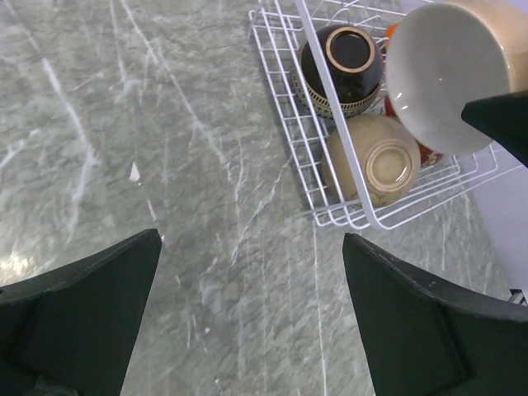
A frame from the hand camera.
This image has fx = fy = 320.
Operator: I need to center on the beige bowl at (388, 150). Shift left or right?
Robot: For the beige bowl at (388, 150), it's right.
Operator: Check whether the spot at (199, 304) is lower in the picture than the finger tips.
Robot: Yes.
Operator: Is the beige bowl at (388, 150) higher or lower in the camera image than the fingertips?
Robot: In the camera image, the beige bowl at (388, 150) appears higher than the fingertips.
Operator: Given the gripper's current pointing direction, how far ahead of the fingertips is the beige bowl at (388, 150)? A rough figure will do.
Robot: 17 centimeters.
